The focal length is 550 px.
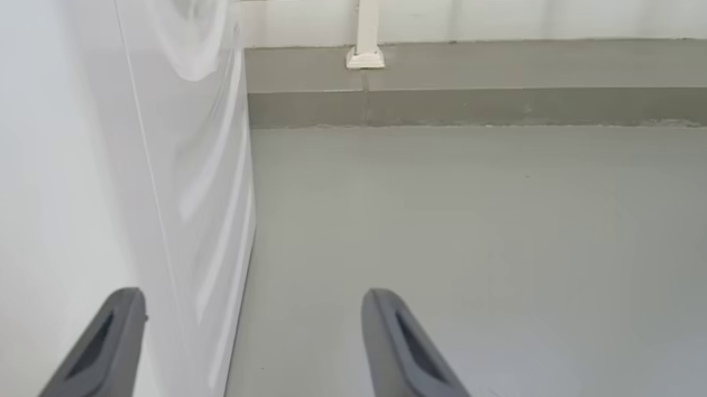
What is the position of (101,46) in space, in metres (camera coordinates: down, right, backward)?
(-0.070, -0.114, -0.240)

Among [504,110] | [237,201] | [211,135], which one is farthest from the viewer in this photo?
[504,110]

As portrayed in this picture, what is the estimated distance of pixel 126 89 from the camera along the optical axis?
0.884ft

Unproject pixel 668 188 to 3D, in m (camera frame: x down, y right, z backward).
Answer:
(-0.010, 0.472, -0.958)

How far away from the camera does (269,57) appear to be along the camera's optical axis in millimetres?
1241

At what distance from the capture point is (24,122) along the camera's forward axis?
0.228 m

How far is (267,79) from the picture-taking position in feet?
3.766

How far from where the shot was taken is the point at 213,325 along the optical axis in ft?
1.602

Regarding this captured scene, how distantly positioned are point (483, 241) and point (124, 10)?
0.649 metres

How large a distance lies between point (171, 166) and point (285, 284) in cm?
39.8

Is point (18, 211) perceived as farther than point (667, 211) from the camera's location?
No

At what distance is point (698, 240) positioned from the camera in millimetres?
848

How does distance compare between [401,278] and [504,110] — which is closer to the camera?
[401,278]

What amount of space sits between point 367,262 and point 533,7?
0.784m

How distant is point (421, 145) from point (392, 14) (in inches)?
14.27

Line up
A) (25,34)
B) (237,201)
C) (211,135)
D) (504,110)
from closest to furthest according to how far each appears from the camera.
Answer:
(25,34), (211,135), (237,201), (504,110)

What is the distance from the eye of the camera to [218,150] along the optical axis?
0.517 m

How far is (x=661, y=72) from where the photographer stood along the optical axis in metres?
1.167

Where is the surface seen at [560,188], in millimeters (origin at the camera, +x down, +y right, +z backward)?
(-12, 316, -953)

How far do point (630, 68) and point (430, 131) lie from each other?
39.5 centimetres

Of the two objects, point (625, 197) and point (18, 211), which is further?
point (625, 197)

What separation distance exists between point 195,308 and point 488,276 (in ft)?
1.480

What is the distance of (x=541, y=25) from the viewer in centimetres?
130.9
